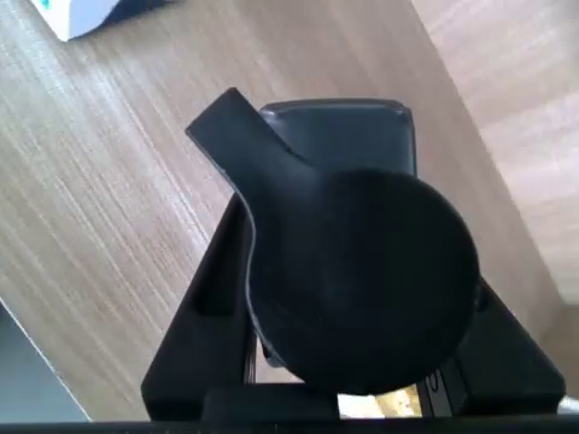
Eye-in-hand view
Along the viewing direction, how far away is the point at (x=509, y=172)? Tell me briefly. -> 46.3 centimetres.
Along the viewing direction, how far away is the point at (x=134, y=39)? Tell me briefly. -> 30.0 centimetres.
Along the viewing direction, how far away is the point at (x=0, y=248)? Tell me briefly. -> 24.3 centimetres.
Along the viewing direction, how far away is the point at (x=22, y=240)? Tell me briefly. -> 24.9 centimetres.
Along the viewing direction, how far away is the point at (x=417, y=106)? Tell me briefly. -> 42.5 centimetres.
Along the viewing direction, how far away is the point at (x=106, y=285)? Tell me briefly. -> 26.7 centimetres.
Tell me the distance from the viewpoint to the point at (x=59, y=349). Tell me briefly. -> Roughly 24.9 centimetres.
